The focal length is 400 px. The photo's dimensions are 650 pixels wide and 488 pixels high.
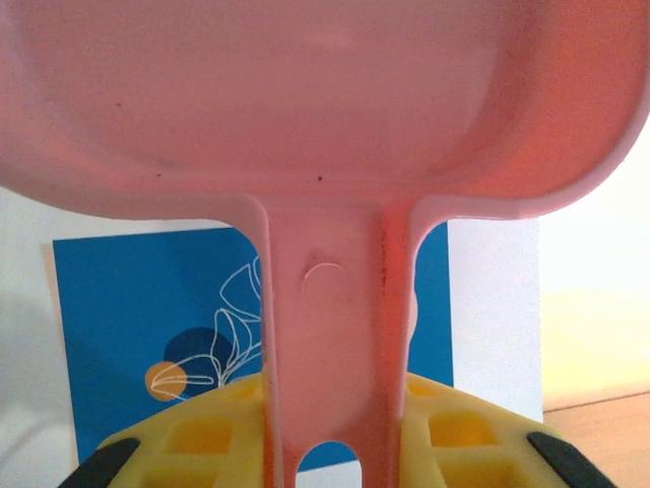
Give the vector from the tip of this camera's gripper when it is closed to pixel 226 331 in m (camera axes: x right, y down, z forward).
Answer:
(-0.158, 0.106, 0.541)

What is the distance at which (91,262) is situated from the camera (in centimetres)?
58.4

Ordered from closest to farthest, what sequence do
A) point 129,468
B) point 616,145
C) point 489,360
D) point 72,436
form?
1. point 129,468
2. point 616,145
3. point 72,436
4. point 489,360

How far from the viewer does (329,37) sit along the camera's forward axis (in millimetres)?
96

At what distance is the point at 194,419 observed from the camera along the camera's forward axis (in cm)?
7.3

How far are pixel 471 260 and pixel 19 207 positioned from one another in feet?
2.342

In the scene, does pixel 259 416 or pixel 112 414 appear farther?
pixel 112 414

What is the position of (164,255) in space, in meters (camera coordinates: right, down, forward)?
(-0.246, 0.019, 0.607)

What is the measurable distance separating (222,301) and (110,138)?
567 millimetres

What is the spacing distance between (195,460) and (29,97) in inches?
3.01

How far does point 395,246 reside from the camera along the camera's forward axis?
68 millimetres

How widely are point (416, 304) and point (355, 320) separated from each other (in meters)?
0.647

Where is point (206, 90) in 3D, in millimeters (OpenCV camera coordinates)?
(-27, -34, 90)

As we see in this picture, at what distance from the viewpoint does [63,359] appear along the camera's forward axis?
1.915ft

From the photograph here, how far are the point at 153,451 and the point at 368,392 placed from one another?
37 mm

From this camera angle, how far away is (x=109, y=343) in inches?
23.49

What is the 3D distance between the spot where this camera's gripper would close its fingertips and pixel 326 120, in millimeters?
65

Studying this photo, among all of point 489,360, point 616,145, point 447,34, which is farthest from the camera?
point 489,360

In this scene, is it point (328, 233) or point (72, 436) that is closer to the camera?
point (328, 233)

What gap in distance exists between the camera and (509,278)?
2.397ft

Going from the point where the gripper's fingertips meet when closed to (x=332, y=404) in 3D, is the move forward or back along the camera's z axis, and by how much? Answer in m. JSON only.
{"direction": "back", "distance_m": 0.021}

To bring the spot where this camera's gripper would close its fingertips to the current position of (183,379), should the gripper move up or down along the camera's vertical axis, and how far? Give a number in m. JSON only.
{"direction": "down", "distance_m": 0.179}

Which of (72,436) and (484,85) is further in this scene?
(72,436)

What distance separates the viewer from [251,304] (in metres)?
0.641

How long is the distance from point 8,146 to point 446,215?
0.237ft

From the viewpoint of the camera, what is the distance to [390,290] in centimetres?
7.0

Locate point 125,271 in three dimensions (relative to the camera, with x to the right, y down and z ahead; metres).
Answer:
(-0.300, 0.043, 0.596)
